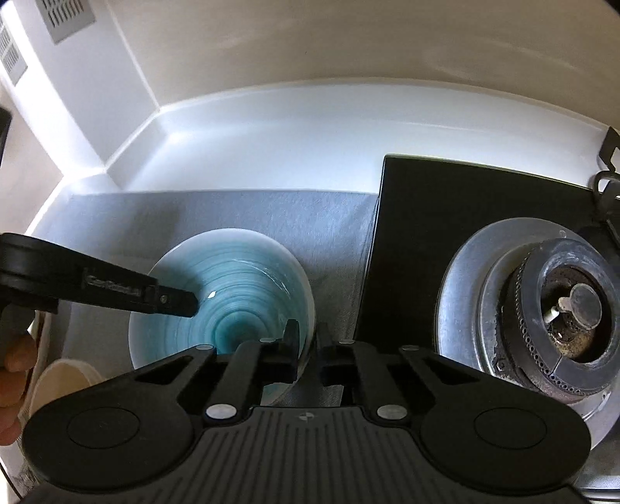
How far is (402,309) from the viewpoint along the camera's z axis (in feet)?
0.634

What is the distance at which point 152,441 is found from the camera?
4.4 cm

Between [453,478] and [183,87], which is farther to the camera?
[183,87]

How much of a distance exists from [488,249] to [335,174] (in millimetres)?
165

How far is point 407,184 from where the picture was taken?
261mm

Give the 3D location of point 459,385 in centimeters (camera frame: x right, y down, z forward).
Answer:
(4.0, 3.2, 6.6)

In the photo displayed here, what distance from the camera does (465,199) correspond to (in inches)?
9.45

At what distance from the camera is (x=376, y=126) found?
0.327m

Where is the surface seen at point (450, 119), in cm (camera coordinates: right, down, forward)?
(16.6, -17.4, 29.0)

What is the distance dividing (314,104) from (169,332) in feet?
1.025

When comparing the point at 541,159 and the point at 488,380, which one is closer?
the point at 488,380

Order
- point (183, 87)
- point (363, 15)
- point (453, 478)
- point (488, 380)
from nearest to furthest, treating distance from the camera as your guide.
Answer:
point (453, 478), point (488, 380), point (363, 15), point (183, 87)

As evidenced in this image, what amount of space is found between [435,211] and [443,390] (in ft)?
0.667

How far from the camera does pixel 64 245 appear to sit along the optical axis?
31.3 centimetres

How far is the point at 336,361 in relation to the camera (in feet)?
0.299

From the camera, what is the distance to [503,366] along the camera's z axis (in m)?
0.142

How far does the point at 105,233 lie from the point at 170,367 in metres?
0.327

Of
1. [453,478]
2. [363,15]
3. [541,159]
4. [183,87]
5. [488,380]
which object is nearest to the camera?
[453,478]

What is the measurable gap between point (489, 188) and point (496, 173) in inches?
1.23

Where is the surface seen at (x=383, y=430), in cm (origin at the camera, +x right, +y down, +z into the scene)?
(1.5, 3.5, 5.2)

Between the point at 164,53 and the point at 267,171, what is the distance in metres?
0.261

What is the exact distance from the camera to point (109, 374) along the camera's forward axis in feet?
0.655

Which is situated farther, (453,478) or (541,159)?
(541,159)
